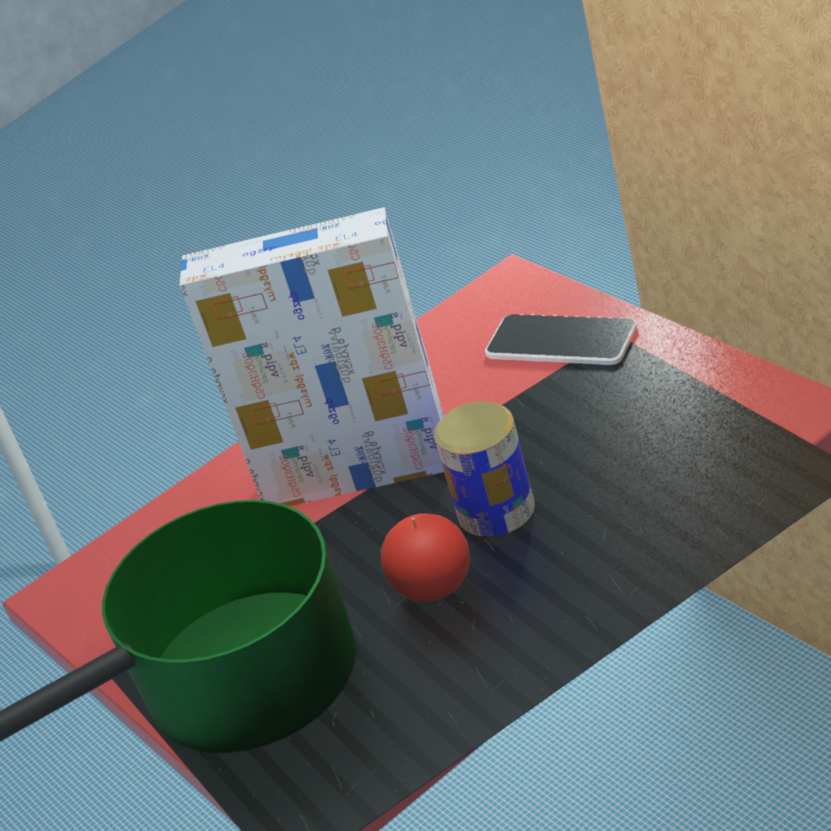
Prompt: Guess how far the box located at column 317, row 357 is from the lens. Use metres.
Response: 1.65 m

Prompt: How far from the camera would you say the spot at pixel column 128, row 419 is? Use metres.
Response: 3.17 m

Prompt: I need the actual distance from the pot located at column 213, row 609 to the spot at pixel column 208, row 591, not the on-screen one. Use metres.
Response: 0.02 m

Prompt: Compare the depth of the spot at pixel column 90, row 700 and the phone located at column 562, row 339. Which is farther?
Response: the spot at pixel column 90, row 700

